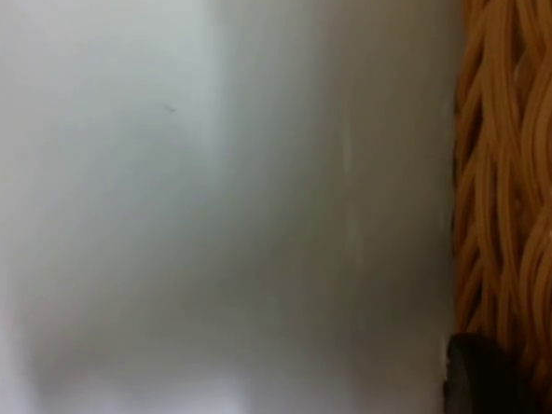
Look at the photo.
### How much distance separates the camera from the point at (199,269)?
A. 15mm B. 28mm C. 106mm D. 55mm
C

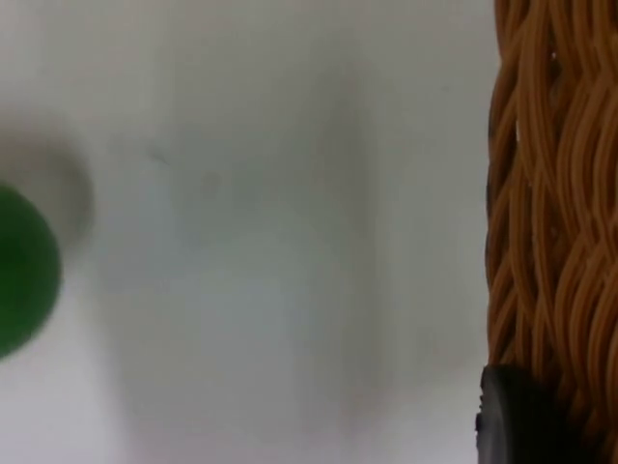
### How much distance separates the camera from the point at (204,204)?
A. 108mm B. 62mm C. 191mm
C

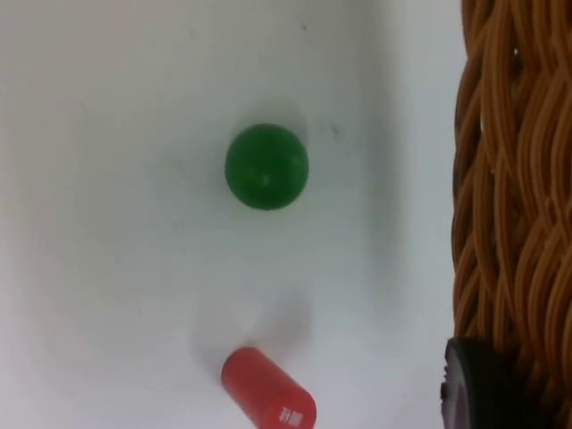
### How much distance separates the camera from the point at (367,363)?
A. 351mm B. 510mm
A

